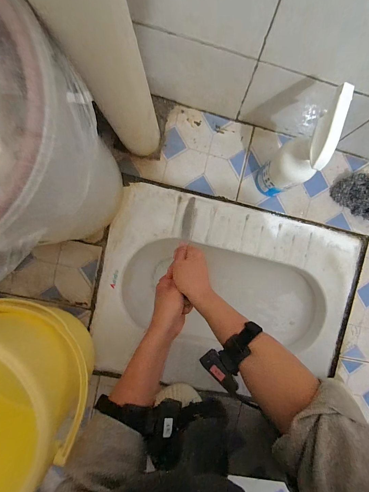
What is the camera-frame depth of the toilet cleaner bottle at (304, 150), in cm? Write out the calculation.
Opposite edges: (354, 89), (257, 189)
Physical size across the line of sight: about 22.1 cm
Size in the image = sqrt((354 - 257)^2 + (189 - 89)^2) = 139 px
Focal length: about 250 px
Distance = focal length * physical size / size in the image = 250 * 22.1 / 139 = 39.7 cm
